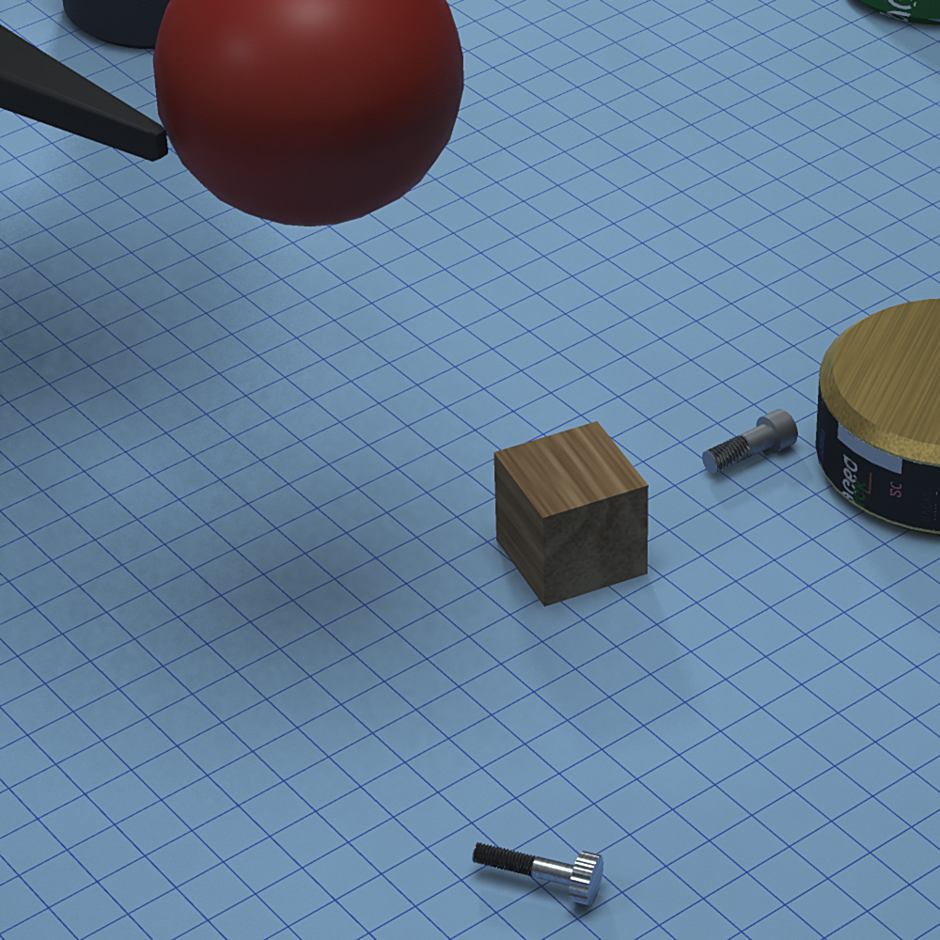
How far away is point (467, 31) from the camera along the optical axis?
1224mm

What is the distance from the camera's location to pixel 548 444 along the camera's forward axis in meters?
0.967

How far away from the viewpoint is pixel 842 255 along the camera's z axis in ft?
3.611

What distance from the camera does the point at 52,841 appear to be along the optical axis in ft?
2.917

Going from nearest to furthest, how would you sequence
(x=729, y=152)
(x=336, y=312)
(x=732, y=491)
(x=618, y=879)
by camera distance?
1. (x=618, y=879)
2. (x=732, y=491)
3. (x=336, y=312)
4. (x=729, y=152)

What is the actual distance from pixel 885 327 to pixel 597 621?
0.460 feet

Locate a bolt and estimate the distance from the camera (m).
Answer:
[753, 441], 1.006 m

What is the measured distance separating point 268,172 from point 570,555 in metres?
0.183

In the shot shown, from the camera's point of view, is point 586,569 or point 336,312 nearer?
point 586,569

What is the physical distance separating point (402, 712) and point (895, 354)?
199mm

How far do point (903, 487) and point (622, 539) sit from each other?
0.088 m

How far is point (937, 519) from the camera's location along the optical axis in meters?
0.973

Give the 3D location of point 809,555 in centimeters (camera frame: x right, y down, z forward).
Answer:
(10.4, 2.6, 97.6)

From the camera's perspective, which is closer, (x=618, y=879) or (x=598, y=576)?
(x=618, y=879)

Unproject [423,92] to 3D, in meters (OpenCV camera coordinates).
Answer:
(-0.012, -0.098, 0.828)

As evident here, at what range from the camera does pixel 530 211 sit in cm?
112.7

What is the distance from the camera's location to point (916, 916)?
858 mm

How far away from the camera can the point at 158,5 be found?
120.4 cm
